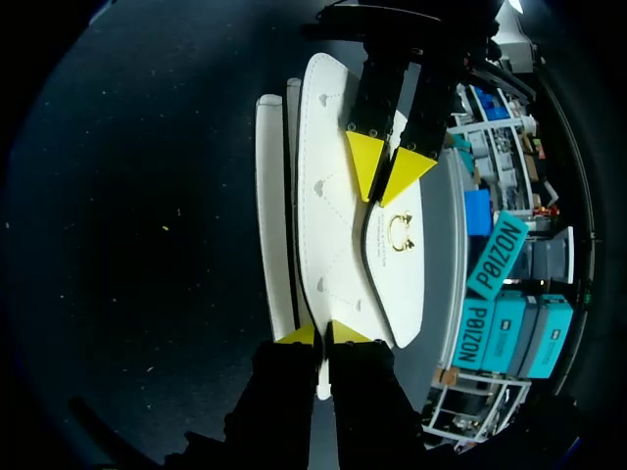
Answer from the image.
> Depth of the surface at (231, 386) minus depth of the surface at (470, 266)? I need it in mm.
-632 mm
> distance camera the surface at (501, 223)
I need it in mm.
586 mm
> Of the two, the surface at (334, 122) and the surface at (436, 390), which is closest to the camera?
the surface at (334, 122)
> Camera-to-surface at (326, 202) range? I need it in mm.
102 mm
